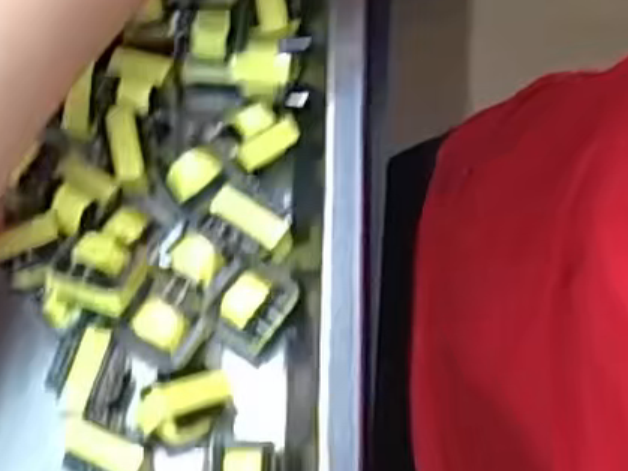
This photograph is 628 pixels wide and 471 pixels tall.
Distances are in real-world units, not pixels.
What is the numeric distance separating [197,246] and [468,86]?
0.995 meters

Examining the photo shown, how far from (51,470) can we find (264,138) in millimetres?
123

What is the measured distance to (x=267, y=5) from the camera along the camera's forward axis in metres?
0.340

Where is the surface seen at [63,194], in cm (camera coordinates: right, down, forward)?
(-7.9, -1.3, 30.6)

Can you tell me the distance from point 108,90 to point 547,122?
21.4 centimetres

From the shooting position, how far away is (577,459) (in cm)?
36.5

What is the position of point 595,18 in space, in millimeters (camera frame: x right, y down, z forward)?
(333, -255, 1214)

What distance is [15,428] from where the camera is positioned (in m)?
0.297

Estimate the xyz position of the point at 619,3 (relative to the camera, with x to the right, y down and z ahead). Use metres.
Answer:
(0.358, -0.270, 1.203)

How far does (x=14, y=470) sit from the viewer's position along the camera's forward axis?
11.49 inches

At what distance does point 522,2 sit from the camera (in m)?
1.201

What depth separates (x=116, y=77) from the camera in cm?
32.0

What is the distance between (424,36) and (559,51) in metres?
0.166

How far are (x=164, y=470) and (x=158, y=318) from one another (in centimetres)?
4.9

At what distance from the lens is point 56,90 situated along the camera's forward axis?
0.269 m

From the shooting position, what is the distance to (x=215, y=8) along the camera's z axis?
338 millimetres

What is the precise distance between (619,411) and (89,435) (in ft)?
0.611

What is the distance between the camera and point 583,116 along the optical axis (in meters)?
0.417
